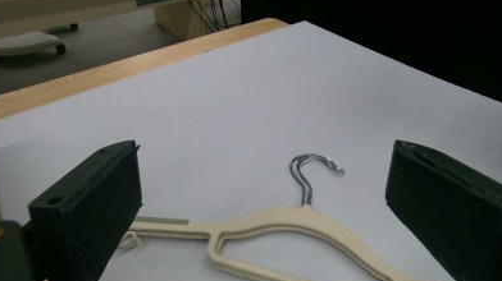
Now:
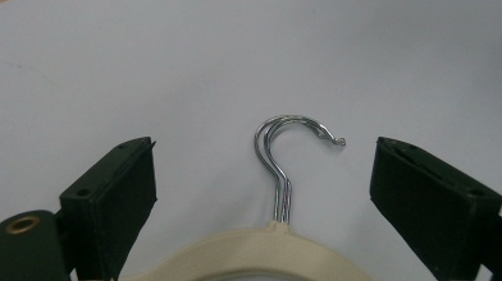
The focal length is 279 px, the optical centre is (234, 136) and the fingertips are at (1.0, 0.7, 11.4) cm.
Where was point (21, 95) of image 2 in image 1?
[149, 128]
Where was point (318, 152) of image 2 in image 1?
[327, 177]
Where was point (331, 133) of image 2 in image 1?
[336, 165]
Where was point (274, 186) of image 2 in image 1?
[301, 192]
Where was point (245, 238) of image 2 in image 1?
[286, 212]
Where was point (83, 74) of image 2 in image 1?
[184, 120]
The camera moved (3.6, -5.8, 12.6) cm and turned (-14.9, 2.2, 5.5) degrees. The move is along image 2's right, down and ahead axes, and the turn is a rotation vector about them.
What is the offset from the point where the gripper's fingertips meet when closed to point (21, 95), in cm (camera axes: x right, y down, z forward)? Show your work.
Same point in image 1: (149, 128)
Lens distortion: small
Corrected for the turn = (149, 128) rotated by (14.9, -2.2, -5.5) degrees = (130, 62)
Disparity in x = 130 - 21 = 109 px
Pixels from centre = 130 - 234 = -104 px
Depth = (focal length × move right - pixels from centre × move ahead) / disparity = (279 × 3.6 - (-104) × 12.6) / 109 = (1004.4 - (-1310.4)) / 109 = 2314.8 / 109 = 21.2 cm
Right of the camera ≈ -16.4 cm
Down from the camera ≈ -3.2 cm
From the fingertips = (right, down, depth) - fingertips = (-16.4, -3.2, 21.2) - (1.0, 0.7, 11.4) = (-17.4, -3.9, 9.8) cm
Between the fingers? no
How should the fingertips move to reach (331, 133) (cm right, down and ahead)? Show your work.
Same point in image 1: (336, 165)
Lens distortion: small
Corrected for the turn = (336, 165) rotated by (14.9, -2.2, -5.5) degrees = (324, 83)
Disparity in y = 83 - 133 = -50 px
Pixels from centre = 83 - 136 = -53 px
Depth = (focal length × move down - pixels from centre × move ahead) / disparity = (279 × (-5.8) - (-53) × 12.6) / (-50) = (-1618.2 - (-667.8)) / (-50) = -950.4 / (-50) = 19.0 cm
Right of the camera = (x - centre x) × depth / focal length = (331 - 234) × 19.0 / 279 = 6.6 cm
Down from the camera = (y - centre y) × depth / focal length = (133 - 136) × 19.0 / 279 = -0.2 cm
From the fingertips = (right, down, depth) - fingertips = (6.6, -0.2, 19.0) - (1.0, 0.7, 11.4) = (5.6, -0.9, 7.6) cm
Between the fingers? no
